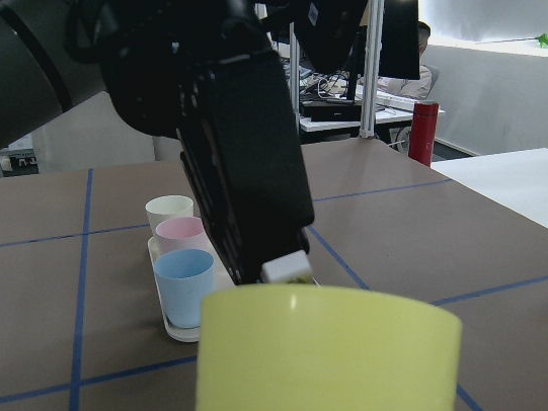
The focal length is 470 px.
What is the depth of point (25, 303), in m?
0.67
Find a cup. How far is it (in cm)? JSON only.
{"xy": [326, 384], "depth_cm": 13.3}
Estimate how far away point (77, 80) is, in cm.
25.9
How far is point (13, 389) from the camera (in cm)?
52.2
